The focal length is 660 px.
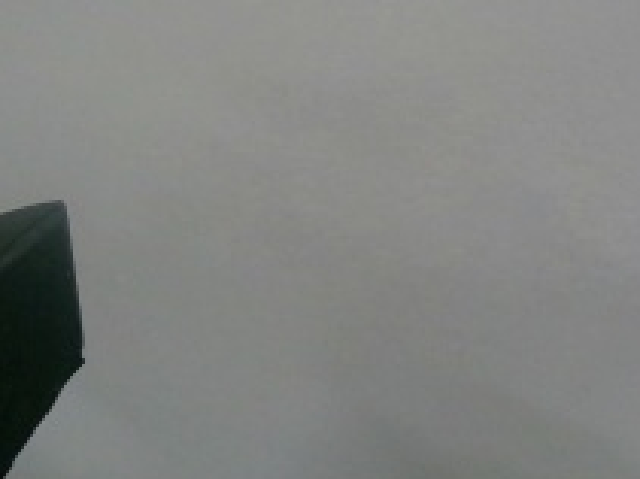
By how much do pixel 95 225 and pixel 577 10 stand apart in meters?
0.170

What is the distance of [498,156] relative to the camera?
0.622ft

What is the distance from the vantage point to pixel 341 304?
16.9 centimetres

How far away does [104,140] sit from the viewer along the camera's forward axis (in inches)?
7.72

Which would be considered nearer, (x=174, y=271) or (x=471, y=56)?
(x=174, y=271)

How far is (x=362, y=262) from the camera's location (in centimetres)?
17.5

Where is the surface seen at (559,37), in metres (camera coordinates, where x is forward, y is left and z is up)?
(0.211, -0.079, 0.067)

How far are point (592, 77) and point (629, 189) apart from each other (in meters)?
0.042

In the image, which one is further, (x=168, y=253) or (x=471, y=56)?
(x=471, y=56)

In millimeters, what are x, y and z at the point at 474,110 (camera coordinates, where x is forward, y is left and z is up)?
(197, -47, 39)

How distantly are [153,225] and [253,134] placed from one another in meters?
0.040

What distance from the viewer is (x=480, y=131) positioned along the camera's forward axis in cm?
19.4

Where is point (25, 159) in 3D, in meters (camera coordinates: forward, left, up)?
(0.194, 0.086, 0.024)

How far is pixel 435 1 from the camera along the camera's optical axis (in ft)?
0.723

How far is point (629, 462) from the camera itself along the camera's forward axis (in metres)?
0.149

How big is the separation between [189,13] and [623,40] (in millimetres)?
145

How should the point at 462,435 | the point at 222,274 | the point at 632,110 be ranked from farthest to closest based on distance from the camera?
the point at 632,110, the point at 222,274, the point at 462,435

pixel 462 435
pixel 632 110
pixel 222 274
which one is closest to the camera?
pixel 462 435

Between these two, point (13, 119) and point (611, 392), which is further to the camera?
point (13, 119)

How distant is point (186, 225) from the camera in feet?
0.596

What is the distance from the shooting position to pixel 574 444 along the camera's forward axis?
15.1cm

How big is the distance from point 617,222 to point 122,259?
134 millimetres

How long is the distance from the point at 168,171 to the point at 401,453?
0.100 metres
